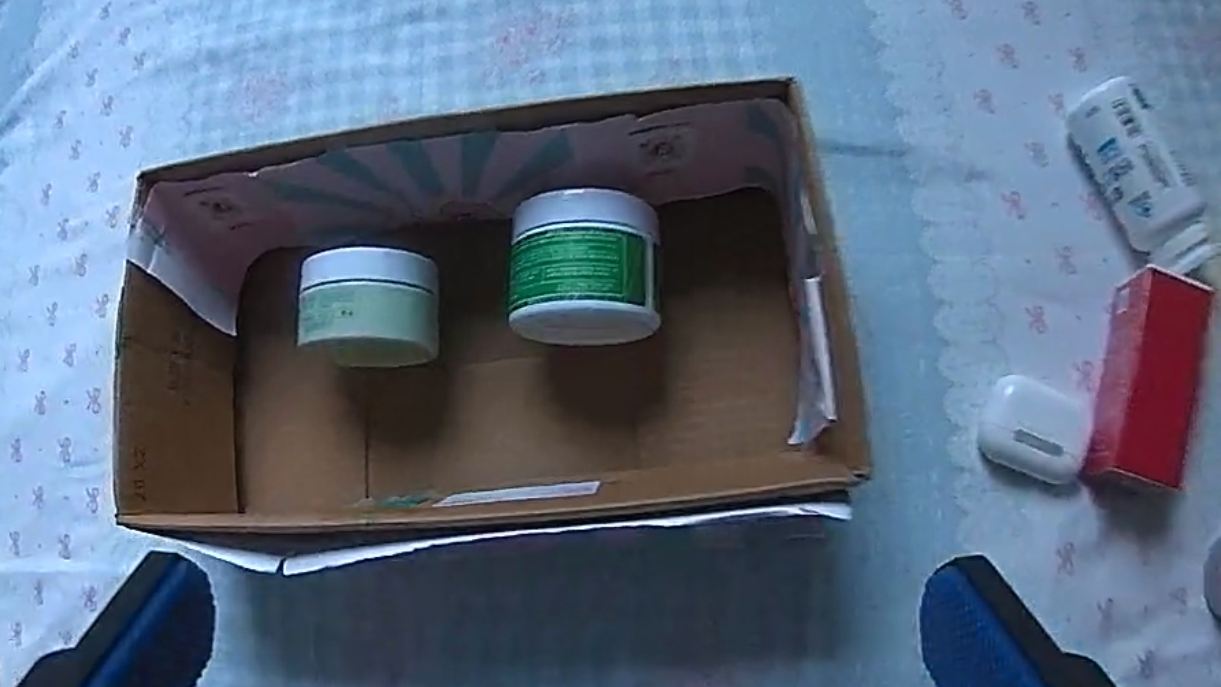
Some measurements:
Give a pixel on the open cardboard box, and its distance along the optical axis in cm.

(171,405), 37.4 cm

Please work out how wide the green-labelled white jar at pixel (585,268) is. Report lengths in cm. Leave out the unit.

6.4

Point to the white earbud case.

(1027,429)

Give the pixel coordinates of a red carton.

(1150,398)

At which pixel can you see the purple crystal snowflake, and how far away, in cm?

No purple crystal snowflake in this image.

